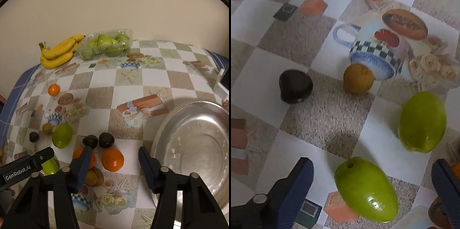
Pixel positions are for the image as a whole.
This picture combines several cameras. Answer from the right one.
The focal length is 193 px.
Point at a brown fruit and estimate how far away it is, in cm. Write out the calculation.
Location: (358, 78)
Opposite edges: (343, 75), (372, 84)
Size in pixels = √((372 - 343)² + (84 - 75)²) = 30 px
Actual size ≈ 2.5 cm
Depth = focal length · actual size / size in pixels = 193 · 2.5 / 30 = 16.1 cm
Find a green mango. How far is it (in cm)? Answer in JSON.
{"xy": [365, 190], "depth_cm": 12.0}
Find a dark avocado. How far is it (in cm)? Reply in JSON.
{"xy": [295, 86], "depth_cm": 14.2}
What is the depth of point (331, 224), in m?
0.14
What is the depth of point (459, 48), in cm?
20.2
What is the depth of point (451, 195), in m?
0.08
